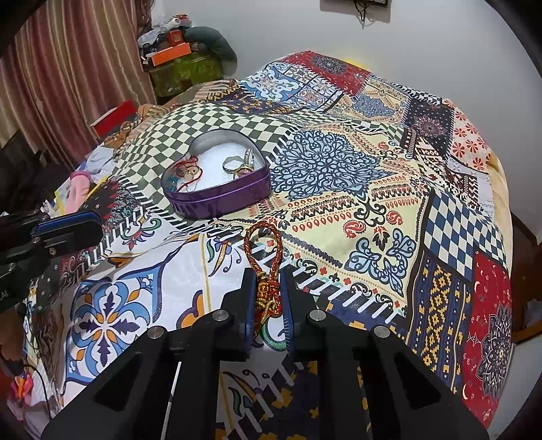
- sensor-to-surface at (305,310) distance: 8.3 cm
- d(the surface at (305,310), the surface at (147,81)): 195.5 cm
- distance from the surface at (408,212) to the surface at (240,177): 14.5 cm
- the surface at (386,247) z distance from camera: 13.2 cm
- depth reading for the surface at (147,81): 124.1 cm
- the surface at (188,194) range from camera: 16.3 cm
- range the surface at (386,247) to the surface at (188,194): 15.9 cm
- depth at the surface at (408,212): 14.6 cm
